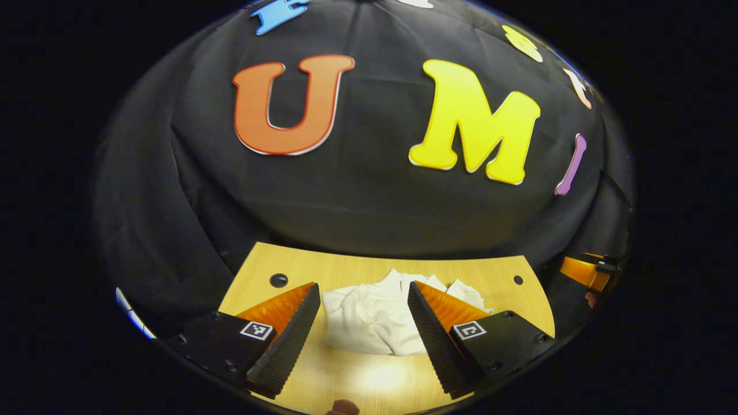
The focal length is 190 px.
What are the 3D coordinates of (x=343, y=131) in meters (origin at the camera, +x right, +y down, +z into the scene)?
(-0.047, -0.174, 0.321)

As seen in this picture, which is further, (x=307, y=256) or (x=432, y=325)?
(x=307, y=256)

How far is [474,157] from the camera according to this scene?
1.070ft

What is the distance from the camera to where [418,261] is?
52.0cm

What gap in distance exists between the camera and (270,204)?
40.7cm

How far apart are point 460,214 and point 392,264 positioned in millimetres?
243

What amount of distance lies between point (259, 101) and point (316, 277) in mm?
495

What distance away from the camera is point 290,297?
0.109 metres

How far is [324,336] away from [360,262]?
254mm

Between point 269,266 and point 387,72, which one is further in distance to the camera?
point 269,266

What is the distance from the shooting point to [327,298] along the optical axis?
372 mm

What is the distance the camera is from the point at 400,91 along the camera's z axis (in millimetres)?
271

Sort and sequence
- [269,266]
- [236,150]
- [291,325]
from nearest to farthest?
[291,325], [236,150], [269,266]

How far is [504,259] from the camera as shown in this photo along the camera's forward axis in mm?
529

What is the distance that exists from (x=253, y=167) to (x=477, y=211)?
555mm

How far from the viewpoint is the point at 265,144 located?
329 mm

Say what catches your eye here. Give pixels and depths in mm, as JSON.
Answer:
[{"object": "garment", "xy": [369, 320], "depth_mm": 329}, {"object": "counter", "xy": [351, 270], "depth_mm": 468}]

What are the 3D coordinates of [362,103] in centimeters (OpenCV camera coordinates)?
(-1.1, -22.9, 29.1)
